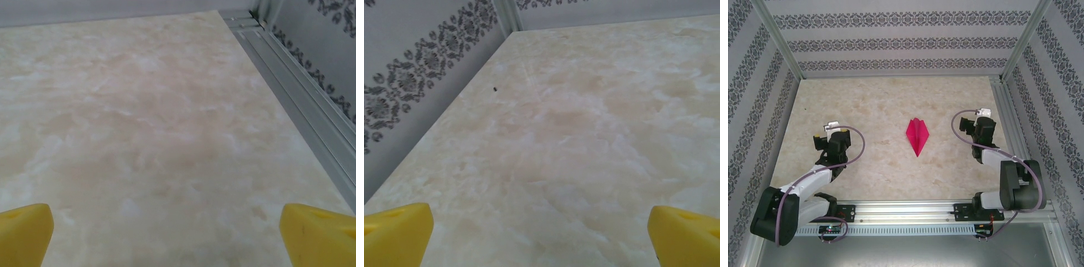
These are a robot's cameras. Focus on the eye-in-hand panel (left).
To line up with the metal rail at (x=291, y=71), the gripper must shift right.
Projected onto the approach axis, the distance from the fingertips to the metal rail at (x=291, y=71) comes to 0.264 m.
